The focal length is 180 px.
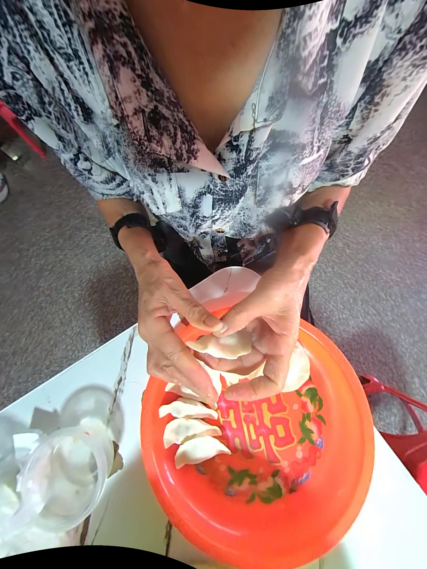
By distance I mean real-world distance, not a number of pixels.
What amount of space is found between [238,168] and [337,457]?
1.234 feet

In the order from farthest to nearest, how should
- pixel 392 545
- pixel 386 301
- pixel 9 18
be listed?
pixel 386 301 > pixel 392 545 > pixel 9 18

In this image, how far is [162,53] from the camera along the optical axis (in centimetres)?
12.4

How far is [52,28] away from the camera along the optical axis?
0.13m

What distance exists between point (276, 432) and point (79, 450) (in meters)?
0.28

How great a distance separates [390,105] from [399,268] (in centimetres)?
117.9

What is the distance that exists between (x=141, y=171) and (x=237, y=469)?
1.292 feet

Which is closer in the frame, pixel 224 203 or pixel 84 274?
pixel 224 203

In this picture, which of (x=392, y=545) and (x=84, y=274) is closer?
(x=392, y=545)

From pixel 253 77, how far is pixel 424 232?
4.868ft

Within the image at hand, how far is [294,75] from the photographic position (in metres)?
0.11

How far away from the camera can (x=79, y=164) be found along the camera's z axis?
21.2 centimetres

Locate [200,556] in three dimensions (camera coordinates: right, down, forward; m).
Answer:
(-0.016, 0.349, 0.236)

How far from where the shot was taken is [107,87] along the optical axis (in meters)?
0.12

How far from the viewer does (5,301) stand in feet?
3.13

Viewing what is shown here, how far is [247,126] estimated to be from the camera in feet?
0.47

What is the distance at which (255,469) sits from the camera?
250 mm

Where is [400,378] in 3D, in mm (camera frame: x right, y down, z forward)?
(880, 441, 866)

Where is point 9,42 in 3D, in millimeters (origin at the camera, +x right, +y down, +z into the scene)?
(-147, -174, 132)

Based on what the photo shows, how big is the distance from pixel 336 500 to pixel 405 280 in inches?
45.08

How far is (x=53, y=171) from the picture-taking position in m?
1.04

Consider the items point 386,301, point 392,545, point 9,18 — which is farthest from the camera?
point 386,301

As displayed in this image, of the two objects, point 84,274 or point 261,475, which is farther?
point 84,274
